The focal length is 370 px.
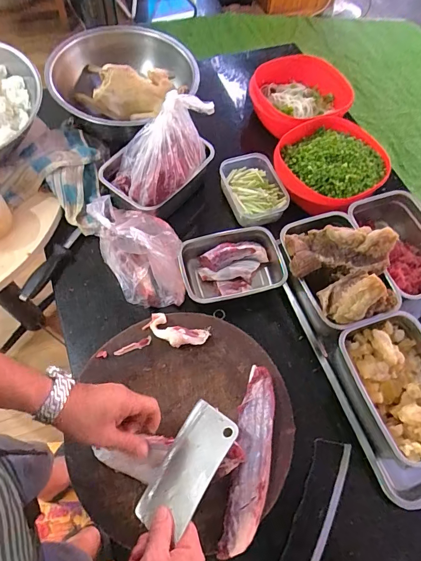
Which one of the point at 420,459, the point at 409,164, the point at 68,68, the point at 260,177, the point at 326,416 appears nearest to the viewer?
the point at 420,459

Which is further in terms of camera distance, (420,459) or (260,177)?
(260,177)

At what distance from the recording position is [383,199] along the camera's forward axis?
71.2cm

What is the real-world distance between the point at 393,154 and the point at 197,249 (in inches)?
67.89

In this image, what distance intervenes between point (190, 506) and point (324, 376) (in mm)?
305

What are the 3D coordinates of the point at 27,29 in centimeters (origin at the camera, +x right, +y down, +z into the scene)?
(-99.2, -135.8, 200.9)

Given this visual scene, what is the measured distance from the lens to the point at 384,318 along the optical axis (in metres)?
0.591

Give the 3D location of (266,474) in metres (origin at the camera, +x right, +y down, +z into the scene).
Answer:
(0.075, 0.260, 0.497)

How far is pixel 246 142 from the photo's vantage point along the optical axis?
1.001 m

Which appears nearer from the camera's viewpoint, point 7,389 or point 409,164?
point 7,389

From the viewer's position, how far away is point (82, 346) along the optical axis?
0.642 metres

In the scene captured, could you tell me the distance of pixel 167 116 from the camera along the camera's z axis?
64.7 cm

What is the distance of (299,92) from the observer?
2.919ft

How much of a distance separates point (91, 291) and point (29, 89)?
447 millimetres

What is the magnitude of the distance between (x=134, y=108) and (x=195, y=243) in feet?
1.184

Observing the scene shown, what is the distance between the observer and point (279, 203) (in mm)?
733

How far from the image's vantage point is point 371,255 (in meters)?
0.598

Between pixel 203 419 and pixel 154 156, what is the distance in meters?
0.438

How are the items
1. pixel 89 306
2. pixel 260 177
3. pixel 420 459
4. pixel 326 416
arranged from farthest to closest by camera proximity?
1. pixel 260 177
2. pixel 89 306
3. pixel 326 416
4. pixel 420 459

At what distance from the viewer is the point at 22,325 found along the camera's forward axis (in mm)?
1251

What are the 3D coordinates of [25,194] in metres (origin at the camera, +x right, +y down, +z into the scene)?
(-0.353, -0.163, 0.707)

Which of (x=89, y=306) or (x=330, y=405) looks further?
(x=89, y=306)

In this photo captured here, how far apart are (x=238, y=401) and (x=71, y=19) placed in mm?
2505
